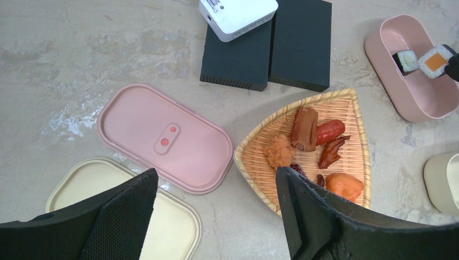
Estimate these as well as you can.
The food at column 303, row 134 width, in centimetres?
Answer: 3.5 cm
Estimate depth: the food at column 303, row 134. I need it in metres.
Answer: 0.311 m from the camera.
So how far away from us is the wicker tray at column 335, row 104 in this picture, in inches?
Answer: About 14.1 in.
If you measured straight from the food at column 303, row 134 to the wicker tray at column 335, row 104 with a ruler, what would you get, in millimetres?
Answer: The distance is about 92 mm.
